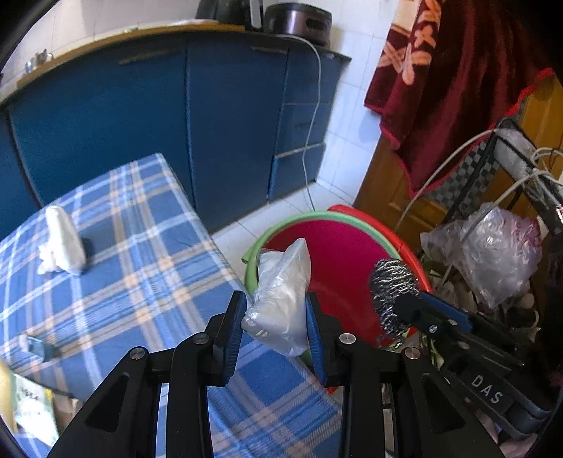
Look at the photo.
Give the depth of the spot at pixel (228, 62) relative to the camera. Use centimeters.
44.7 centimeters.
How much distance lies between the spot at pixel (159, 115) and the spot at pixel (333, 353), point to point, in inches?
23.3 inches.
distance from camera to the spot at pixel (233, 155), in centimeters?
71.4 centimeters.
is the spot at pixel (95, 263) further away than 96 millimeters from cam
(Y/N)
Y.
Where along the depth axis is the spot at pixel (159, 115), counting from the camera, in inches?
16.6 inches.
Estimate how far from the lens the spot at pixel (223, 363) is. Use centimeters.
6.9 centimeters.
